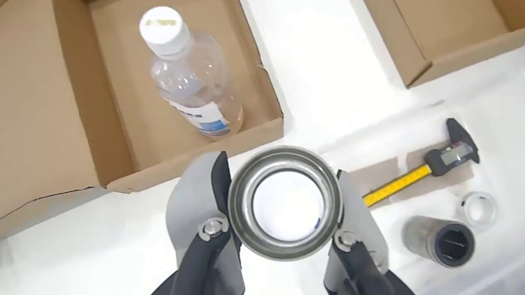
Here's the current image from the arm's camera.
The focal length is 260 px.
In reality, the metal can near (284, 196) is 46 mm wide.
